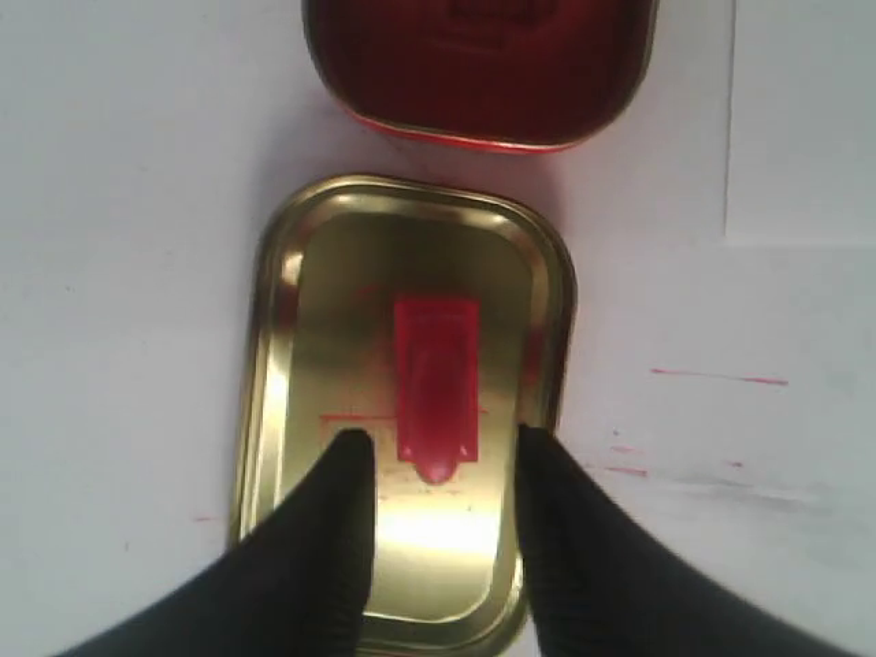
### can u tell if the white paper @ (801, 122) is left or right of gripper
right

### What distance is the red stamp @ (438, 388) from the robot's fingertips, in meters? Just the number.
0.033

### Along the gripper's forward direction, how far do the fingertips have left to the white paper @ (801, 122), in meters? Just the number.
0.090

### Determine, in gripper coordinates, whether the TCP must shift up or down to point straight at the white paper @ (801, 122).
up

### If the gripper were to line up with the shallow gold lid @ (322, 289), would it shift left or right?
left

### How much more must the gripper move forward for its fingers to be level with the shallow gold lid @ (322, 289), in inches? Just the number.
2.9

